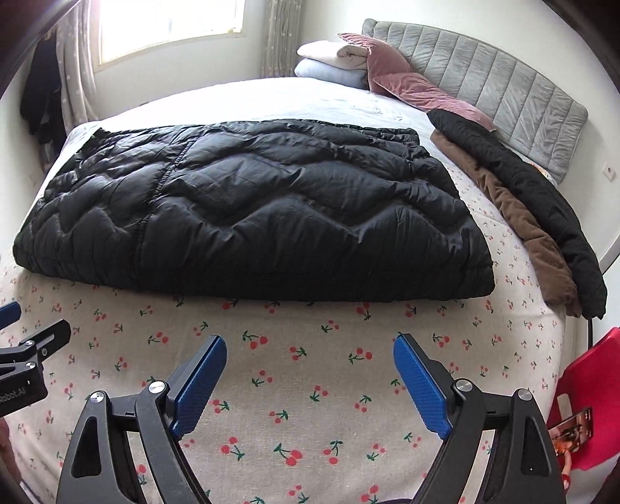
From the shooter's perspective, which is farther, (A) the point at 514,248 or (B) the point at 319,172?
(A) the point at 514,248

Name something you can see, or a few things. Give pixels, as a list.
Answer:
- red chair [593, 392]
- grey headboard [504, 89]

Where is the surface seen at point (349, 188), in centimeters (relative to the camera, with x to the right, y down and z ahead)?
(3.1, -6.4, 17.8)

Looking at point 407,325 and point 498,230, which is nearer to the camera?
point 407,325

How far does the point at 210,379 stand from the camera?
8.8 centimetres

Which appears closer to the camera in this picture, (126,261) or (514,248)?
(126,261)

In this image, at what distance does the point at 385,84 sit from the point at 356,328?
4.459 feet

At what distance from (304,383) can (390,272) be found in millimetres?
102

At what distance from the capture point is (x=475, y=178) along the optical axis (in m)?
0.404

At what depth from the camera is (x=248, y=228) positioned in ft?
0.513

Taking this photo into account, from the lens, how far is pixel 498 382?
0.161 meters

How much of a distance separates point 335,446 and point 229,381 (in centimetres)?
8.5

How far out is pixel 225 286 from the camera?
168mm

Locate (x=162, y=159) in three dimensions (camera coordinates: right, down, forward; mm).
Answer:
(-146, -109, 184)

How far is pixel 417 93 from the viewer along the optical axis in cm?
89.5

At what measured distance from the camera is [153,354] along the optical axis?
0.480 feet

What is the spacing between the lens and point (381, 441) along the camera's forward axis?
0.131 m

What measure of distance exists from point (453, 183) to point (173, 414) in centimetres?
30.6
